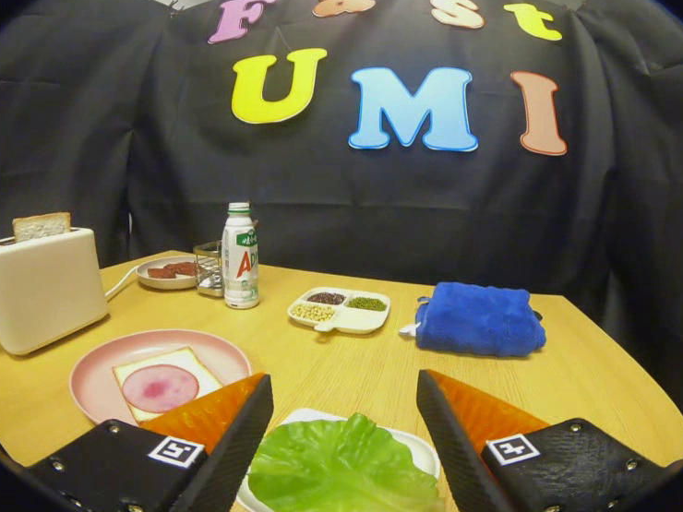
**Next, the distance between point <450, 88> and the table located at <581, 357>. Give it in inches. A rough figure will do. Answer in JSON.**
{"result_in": 32}

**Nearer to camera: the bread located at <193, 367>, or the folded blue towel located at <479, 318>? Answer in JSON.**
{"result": "bread"}

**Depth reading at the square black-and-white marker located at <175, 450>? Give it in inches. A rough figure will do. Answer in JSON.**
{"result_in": 2}

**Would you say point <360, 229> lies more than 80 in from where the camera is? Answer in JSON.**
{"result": false}

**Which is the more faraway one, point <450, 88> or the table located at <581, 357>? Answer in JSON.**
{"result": "point <450, 88>"}

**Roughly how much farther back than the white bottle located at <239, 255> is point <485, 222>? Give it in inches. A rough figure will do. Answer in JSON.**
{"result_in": 9}

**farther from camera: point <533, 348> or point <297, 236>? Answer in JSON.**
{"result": "point <297, 236>"}

